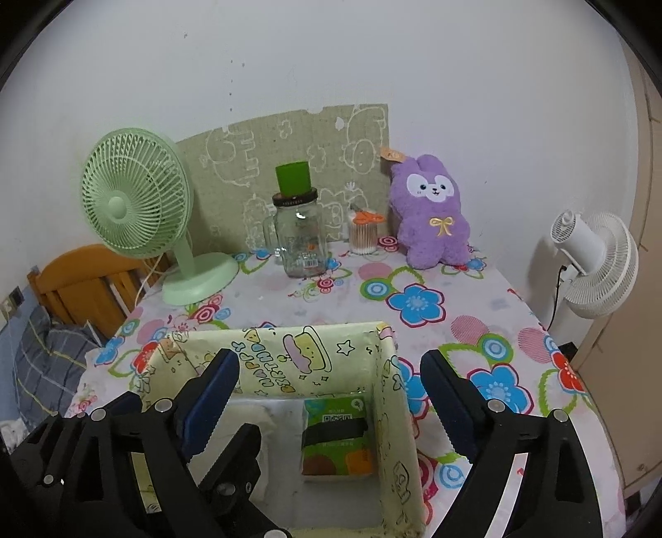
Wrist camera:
1. I'd like the distance from the camera to the purple plush bunny at (x=432, y=215). Answer in a sentence.
The depth of the purple plush bunny at (x=432, y=215) is 38.6cm.
2. Check the photo: how much farther is the yellow cartoon-print box at (x=314, y=360) than the green tissue pack at (x=337, y=438)? Answer in a sentence.
The difference in camera distance, the yellow cartoon-print box at (x=314, y=360) minus the green tissue pack at (x=337, y=438), is 2.9cm.
3. Camera distance of the cotton-swab jar at (x=364, y=233)? Answer in a sentence.
The distance from the camera to the cotton-swab jar at (x=364, y=233) is 45.4cm.
4. Work out how far the green desk fan at (x=140, y=206) is from the camera's viewpoint. Answer in a sentence.
The green desk fan at (x=140, y=206) lies at roughly 26.7cm from the camera.
5. camera to the spot at (x=266, y=416) distance pls
Answer in a sentence.
The depth at the spot at (x=266, y=416) is 20.8cm.
6. If you measured straight from the yellow cartoon-print box at (x=314, y=360) to the purple plush bunny at (x=432, y=215) with a ruler, what would you get? Answer in a sentence.
The distance of the yellow cartoon-print box at (x=314, y=360) from the purple plush bunny at (x=432, y=215) is about 31.5cm.
